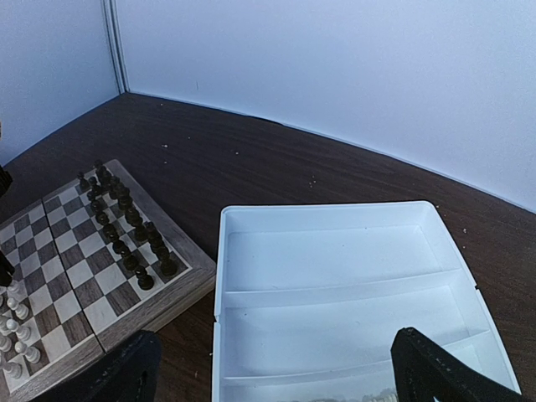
**Camera distance of the board seen at (88, 303)? Answer in inches. Answer in a sentence.**
The z-distance from the camera to the board seen at (88, 303) is 9.1 inches.

**How far is the white tray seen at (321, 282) from my fingertips? Answer in inches. Answer in a sentence.**
From the end effector fingertips to the white tray it is 8.3 inches.

**State whether the board seen at (88, 303) appears left or right of the gripper. Answer in a sentence.**
Relative to the gripper, the board seen at (88, 303) is on the left.

